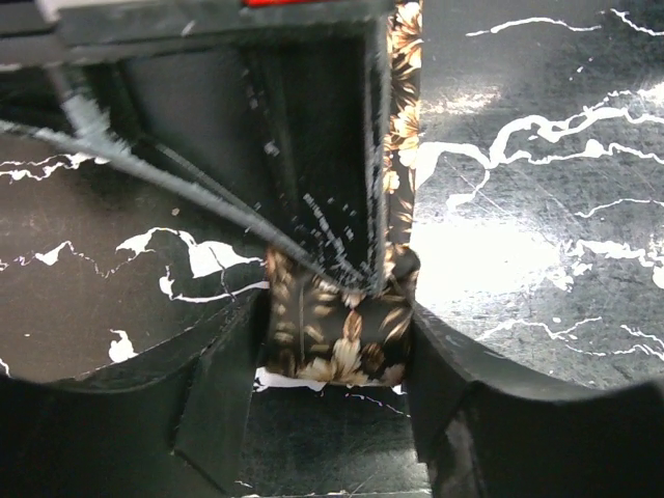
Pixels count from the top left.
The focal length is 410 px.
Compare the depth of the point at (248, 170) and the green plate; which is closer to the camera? Not found
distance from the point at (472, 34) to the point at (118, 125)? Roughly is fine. 14 cm
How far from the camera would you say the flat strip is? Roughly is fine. 15 cm
